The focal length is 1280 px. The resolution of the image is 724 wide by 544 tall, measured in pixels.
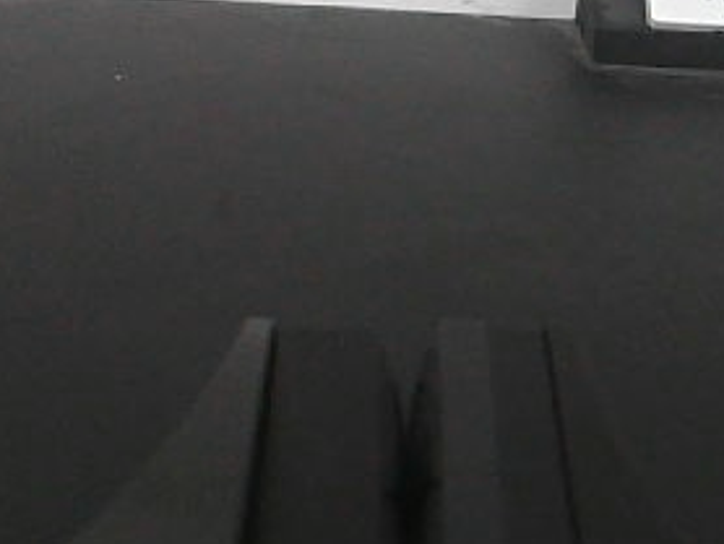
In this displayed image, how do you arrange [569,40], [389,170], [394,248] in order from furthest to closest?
[569,40]
[389,170]
[394,248]

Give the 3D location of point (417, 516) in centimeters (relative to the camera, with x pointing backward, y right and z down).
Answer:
(-9.7, 0.4, 1.8)

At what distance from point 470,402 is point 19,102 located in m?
0.574

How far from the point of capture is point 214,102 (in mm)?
656

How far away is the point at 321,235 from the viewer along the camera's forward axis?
53.2cm

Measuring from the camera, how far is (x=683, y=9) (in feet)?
2.427

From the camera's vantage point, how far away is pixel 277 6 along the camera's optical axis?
81.0 cm

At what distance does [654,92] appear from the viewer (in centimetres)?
70.7

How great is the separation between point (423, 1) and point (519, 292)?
366 millimetres

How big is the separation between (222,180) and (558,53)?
0.894ft

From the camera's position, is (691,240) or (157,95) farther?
(157,95)

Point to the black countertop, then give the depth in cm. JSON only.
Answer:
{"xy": [9, 196], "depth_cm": 55.2}

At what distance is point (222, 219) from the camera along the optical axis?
540mm

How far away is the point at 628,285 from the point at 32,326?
22.3 centimetres

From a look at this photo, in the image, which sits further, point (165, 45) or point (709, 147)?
point (165, 45)

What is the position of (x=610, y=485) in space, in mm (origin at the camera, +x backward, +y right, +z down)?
(-100, 19, 16)

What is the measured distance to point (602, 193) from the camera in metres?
0.584

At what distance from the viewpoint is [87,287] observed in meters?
0.486
